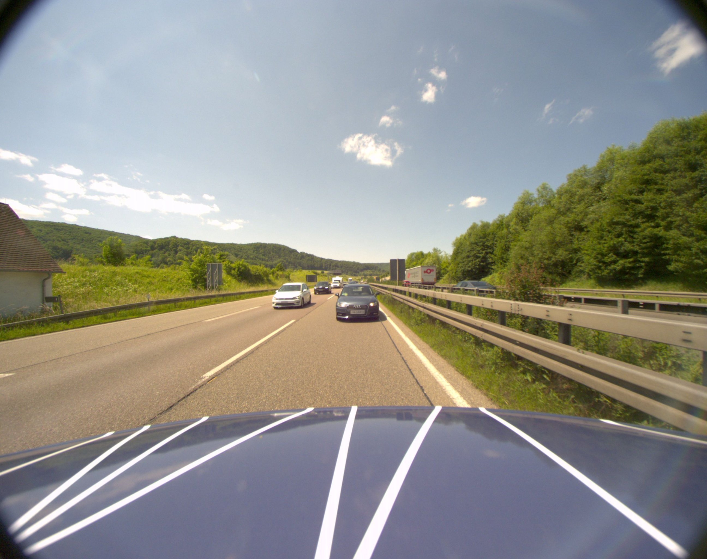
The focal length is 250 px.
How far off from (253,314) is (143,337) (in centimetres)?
560

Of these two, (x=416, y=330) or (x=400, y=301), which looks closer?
(x=416, y=330)

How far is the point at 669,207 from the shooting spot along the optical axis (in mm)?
18660

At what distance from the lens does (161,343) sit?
7345 millimetres

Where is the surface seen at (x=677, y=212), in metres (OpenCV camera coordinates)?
(23.46, -5.04, 18.04)

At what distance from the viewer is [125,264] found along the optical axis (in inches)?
1246

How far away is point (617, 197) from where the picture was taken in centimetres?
2245

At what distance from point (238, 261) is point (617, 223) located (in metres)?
45.1

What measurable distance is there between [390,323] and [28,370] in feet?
30.7

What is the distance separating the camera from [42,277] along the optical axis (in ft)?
47.5

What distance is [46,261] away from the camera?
48.3 ft

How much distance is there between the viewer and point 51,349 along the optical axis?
23.6 feet

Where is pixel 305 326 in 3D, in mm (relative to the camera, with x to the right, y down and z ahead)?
(-1879, 1660, 9442)

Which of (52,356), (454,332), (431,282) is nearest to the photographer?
(454,332)

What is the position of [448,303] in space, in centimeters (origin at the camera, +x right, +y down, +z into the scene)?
(246, 56, 652)

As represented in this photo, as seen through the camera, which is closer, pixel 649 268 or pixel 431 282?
pixel 649 268

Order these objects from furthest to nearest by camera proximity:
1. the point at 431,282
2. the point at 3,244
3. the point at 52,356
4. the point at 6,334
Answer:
the point at 431,282 > the point at 3,244 > the point at 6,334 > the point at 52,356

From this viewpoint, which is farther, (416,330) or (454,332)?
(416,330)

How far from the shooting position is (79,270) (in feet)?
78.4

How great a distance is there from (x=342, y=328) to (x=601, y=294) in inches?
887

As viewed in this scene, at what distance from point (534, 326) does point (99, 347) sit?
1056cm

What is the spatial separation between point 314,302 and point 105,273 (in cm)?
2231

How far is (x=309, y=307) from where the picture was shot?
53.1ft
